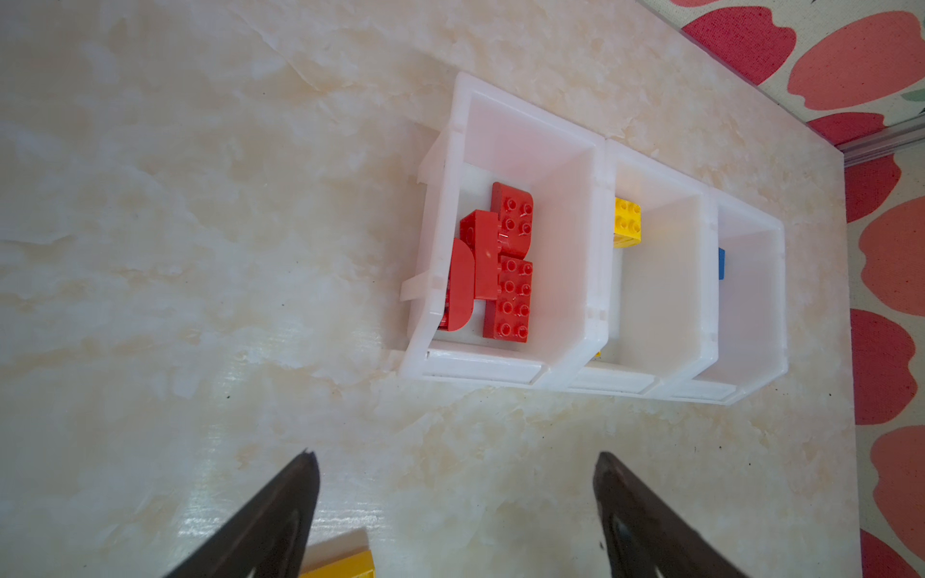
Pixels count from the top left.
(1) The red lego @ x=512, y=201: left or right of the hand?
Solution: right
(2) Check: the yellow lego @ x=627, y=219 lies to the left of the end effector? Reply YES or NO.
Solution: NO
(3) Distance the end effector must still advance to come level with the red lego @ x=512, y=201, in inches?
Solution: 8.2
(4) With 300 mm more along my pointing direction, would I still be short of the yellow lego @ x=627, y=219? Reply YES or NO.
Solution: NO
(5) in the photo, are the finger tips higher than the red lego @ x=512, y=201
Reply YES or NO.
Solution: NO
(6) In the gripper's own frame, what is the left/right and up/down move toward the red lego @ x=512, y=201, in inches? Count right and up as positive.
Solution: 2.0, 0.9
